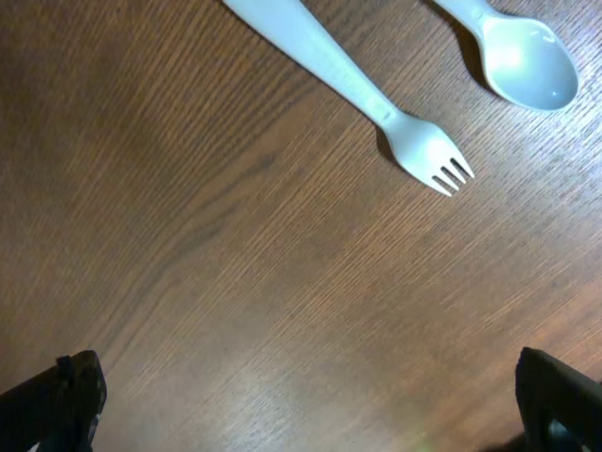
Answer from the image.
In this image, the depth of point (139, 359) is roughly 27.5 centimetres.
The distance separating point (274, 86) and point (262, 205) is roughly 6.4 centimetres.
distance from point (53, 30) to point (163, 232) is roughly 10.9 centimetres
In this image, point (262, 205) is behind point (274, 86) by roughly 3.0 centimetres.
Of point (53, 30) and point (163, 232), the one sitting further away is point (163, 232).
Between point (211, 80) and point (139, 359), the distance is 19.2 centimetres.
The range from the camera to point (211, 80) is 19.1 centimetres.
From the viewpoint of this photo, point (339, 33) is 18.5 centimetres away.
